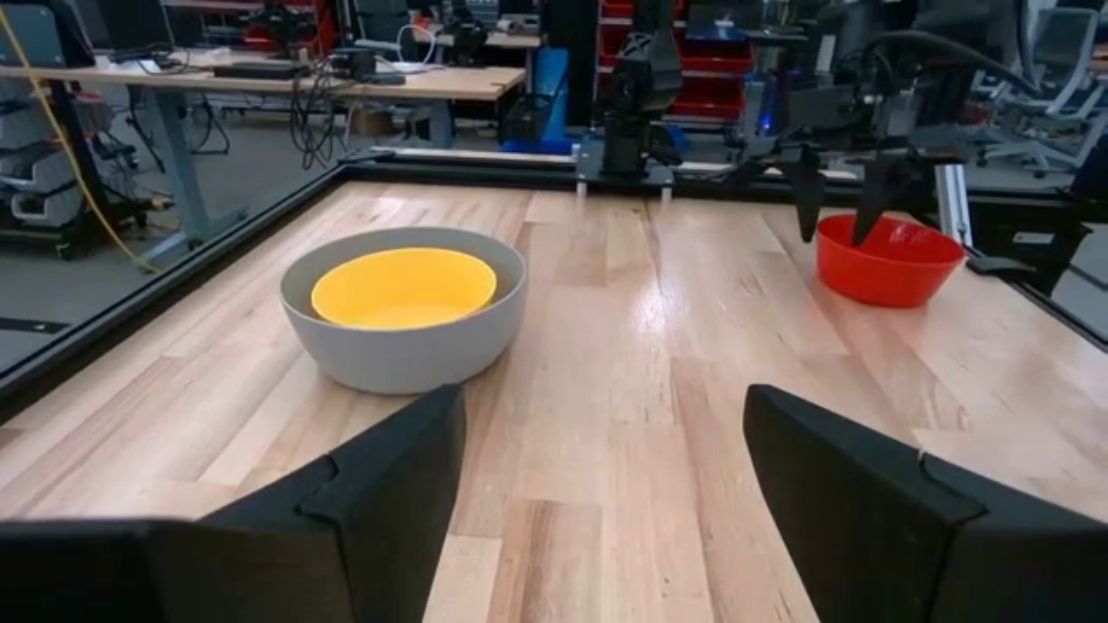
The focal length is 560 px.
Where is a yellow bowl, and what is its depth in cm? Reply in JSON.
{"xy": [405, 288], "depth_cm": 42.2}
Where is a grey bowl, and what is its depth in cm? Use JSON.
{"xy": [386, 362], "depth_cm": 32.1}
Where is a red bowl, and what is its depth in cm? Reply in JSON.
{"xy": [890, 270], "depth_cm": 45.8}
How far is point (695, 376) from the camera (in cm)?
37.8
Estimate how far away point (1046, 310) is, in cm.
48.9
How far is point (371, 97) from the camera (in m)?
1.898
